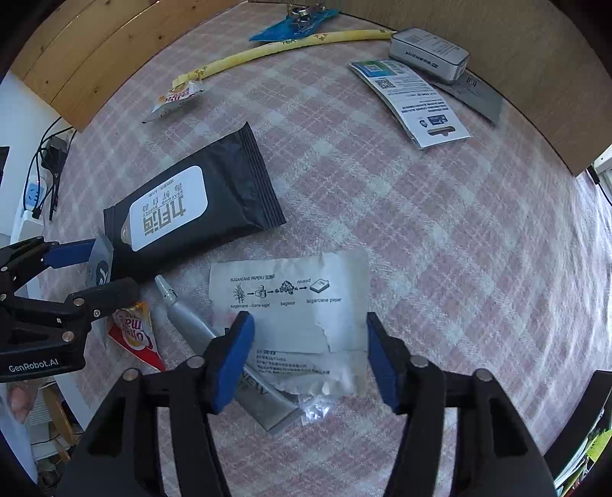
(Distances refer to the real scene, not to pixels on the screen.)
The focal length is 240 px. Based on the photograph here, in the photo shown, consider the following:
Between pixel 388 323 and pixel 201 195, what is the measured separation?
0.471 feet

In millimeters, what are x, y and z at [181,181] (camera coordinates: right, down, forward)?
(-88, -52, 144)

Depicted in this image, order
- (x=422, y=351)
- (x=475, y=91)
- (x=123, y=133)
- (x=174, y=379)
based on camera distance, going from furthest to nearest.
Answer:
(x=123, y=133), (x=475, y=91), (x=422, y=351), (x=174, y=379)

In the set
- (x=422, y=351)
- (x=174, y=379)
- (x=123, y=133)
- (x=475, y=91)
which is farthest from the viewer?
(x=123, y=133)

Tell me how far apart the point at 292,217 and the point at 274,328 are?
0.069 meters

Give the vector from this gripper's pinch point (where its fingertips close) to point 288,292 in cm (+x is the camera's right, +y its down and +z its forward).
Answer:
(-1.1, -1.5, 0.3)

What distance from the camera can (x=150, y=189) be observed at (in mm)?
147

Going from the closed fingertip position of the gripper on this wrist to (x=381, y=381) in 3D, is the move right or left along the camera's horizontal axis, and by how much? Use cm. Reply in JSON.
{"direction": "right", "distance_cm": 2.7}

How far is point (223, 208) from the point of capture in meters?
0.139

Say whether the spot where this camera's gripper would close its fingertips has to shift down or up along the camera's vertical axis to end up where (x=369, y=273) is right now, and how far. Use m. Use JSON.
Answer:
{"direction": "up", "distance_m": 0.025}

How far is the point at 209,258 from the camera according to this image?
149 mm

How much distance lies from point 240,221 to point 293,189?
4.1 cm

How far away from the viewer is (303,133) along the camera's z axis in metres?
0.157

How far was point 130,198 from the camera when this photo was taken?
14.9cm

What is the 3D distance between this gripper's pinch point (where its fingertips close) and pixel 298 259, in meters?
0.036

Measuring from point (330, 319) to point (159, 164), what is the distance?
190 millimetres

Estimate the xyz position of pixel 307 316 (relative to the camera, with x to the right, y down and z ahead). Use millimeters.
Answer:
(0, 34, 127)

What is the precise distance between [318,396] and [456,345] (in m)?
0.097

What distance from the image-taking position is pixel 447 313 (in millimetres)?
128

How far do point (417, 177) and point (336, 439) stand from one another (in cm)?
18.8

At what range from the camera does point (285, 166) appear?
0.154 m

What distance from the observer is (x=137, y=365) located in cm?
14.2

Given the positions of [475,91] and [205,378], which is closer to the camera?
[205,378]

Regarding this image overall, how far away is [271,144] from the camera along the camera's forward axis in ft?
0.519

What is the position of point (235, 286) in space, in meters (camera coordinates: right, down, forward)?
(-0.044, 0.019, 0.141)

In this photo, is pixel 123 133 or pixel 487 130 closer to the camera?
pixel 487 130
